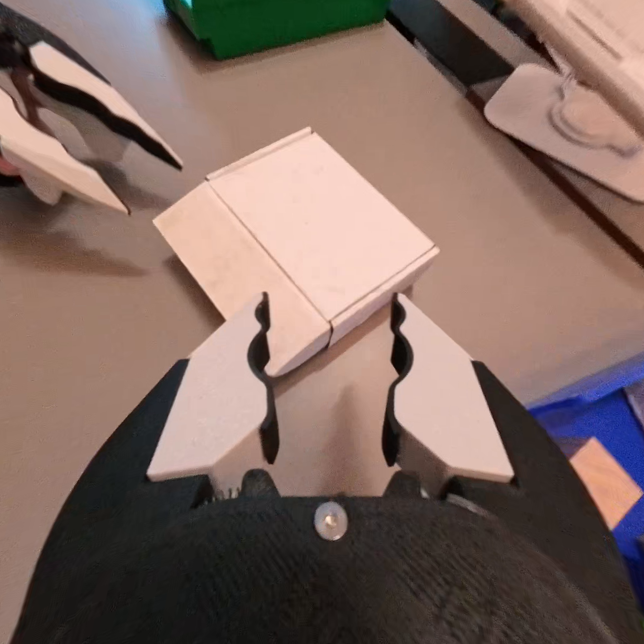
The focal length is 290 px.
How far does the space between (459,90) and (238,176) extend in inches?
14.03

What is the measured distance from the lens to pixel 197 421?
2.83 inches

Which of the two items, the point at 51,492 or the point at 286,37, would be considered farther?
the point at 286,37

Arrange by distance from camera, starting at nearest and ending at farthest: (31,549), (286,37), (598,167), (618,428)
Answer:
(31,549)
(618,428)
(598,167)
(286,37)

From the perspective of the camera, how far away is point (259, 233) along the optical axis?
208 millimetres

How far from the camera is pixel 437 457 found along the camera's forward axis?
0.206 feet

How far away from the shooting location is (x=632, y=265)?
286mm

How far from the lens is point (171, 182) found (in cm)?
28.5

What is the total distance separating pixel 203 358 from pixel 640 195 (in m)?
0.49

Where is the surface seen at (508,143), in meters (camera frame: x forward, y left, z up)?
(0.343, -0.228, 0.218)

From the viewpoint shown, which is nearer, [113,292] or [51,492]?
[51,492]

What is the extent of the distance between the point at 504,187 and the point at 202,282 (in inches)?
13.06

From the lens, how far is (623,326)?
10.24 inches

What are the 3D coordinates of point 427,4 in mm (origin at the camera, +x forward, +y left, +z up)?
(448, -167, 502)

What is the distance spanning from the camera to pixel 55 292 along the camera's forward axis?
237mm

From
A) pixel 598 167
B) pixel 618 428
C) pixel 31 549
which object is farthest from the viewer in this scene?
pixel 598 167

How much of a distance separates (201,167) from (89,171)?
127 millimetres

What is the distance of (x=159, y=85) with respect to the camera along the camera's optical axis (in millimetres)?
334

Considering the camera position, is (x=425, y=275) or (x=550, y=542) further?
(x=425, y=275)

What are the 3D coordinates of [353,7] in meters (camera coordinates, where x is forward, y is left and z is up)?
(0.381, -0.043, 0.420)

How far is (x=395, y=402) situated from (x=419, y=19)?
610 mm

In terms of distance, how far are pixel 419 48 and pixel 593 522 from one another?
58.3 centimetres

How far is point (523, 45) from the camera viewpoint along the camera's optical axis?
1.400ft
